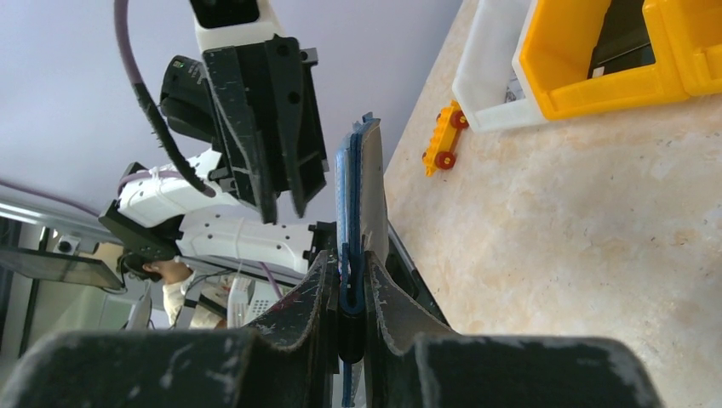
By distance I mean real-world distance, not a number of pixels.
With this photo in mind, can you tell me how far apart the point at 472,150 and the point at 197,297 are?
0.71 metres

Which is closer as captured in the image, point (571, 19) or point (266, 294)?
point (571, 19)

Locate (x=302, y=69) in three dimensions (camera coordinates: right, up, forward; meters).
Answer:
(-0.037, 0.087, 0.232)

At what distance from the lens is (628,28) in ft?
1.04

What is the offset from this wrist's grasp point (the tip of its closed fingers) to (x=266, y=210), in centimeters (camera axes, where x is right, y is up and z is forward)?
(-4.7, 1.8, 4.9)

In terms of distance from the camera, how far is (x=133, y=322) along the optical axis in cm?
68.2

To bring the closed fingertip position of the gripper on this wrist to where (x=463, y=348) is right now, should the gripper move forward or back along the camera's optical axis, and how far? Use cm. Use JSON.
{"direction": "back", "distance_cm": 11.6}

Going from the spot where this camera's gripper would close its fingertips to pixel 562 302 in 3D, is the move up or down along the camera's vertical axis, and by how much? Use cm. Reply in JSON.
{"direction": "down", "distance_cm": 6.1}

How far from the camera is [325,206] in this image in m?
0.89

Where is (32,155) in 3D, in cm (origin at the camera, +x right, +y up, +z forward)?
(-65.9, 10.4, 72.9)

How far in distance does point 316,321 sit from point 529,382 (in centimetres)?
5.5

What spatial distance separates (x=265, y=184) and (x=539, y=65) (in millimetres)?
278

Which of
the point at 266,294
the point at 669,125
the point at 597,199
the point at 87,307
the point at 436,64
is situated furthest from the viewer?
the point at 87,307

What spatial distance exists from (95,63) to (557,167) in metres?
0.80

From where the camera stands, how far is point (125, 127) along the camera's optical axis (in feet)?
2.42

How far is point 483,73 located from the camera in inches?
17.66

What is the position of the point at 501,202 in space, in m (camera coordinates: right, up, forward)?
(0.161, 0.005, 0.424)

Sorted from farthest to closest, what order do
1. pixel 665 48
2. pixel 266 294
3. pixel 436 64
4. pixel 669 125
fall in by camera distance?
pixel 266 294 > pixel 436 64 > pixel 669 125 > pixel 665 48

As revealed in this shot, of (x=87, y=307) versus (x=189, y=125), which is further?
(x=87, y=307)

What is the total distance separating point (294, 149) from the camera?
0.22 meters

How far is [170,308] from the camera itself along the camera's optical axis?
0.84 m

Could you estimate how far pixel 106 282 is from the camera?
848mm

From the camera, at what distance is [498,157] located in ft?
1.49

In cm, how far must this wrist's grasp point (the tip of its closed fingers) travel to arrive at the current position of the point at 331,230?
41.4

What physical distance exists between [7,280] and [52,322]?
0.54m

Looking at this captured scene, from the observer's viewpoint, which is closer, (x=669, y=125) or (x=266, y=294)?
(x=669, y=125)

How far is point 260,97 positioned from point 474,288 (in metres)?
0.32
